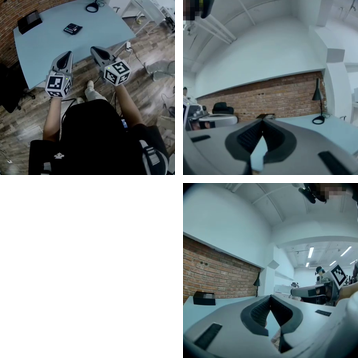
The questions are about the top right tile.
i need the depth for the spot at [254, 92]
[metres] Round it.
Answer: Around 1.05m.
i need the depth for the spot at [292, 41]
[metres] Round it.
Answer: Around 0.85m.
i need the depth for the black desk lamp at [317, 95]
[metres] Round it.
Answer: Around 0.57m.
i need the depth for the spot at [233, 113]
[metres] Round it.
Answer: Around 1.11m.
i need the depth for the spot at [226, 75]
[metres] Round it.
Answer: Around 1.10m.
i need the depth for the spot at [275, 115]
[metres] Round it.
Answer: Around 0.92m.
